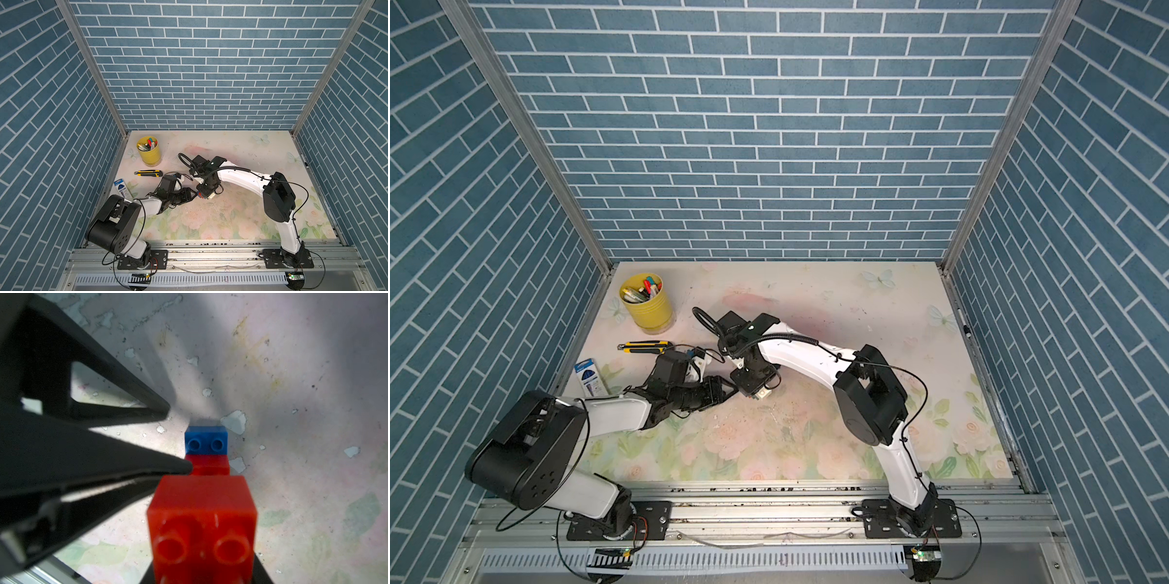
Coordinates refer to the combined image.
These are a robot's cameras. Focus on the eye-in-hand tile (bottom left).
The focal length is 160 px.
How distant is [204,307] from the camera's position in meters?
0.12

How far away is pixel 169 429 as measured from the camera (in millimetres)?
139

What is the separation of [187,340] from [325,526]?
19.7cm

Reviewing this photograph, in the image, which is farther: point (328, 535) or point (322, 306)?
point (328, 535)

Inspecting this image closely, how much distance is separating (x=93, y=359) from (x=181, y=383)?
0.190 ft

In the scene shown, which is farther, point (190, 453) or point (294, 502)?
point (294, 502)

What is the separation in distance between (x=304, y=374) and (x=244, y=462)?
0.08 metres

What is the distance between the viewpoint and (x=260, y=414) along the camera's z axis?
129mm

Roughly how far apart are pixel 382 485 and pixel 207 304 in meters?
0.20

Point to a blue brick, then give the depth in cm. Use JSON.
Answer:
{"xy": [206, 443], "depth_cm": 12.2}

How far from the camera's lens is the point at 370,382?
117mm

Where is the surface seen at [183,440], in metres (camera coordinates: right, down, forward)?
(-0.009, 0.002, 0.141)

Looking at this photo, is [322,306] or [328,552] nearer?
[322,306]

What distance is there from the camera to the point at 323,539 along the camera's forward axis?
15.5cm

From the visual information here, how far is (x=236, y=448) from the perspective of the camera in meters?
0.14

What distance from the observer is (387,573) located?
160 millimetres

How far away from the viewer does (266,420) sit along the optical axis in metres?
0.13

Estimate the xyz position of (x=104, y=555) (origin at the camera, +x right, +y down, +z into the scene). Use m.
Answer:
(-0.100, 0.122, 0.184)
